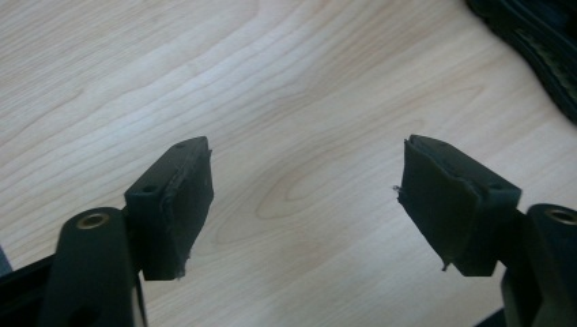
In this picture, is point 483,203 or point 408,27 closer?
point 483,203

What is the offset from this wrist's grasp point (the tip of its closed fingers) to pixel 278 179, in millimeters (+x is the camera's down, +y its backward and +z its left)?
(15, -82, 11)

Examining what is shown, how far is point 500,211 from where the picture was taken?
2.78 inches

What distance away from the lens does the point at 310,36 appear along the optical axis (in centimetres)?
20.0

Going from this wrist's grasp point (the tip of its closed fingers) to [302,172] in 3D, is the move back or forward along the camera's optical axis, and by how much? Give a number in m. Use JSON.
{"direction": "forward", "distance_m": 0.083}

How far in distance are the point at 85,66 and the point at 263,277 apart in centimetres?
18.0

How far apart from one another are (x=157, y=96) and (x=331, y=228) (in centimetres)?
14.2

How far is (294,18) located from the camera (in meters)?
0.201

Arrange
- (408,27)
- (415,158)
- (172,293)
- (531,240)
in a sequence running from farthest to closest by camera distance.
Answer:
(408,27)
(172,293)
(415,158)
(531,240)

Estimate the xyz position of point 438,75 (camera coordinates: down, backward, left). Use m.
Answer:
(-0.060, -0.199, -0.102)

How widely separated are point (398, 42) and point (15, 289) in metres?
0.220

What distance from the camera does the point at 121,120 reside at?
19.1cm

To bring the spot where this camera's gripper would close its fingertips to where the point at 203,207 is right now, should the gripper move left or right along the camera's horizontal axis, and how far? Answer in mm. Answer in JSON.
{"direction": "left", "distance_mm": 33}

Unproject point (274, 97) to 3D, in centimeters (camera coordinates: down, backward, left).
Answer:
(-4.4, -19.5, 1.0)

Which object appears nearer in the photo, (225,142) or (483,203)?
(483,203)

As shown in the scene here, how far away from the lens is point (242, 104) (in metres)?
0.194

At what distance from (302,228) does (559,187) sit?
172 mm

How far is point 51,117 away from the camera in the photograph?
19.0 cm

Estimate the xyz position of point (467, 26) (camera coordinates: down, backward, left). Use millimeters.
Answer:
(-95, -203, -124)

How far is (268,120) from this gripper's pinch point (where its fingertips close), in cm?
9.0

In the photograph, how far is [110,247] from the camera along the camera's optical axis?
62 mm

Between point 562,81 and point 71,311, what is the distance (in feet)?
0.871

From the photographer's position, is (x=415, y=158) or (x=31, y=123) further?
(x=31, y=123)

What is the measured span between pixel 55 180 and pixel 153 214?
6.41 inches

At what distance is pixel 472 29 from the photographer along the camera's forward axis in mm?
203

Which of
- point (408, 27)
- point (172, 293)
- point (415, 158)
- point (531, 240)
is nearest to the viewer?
point (531, 240)

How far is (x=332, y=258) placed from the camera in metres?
0.185
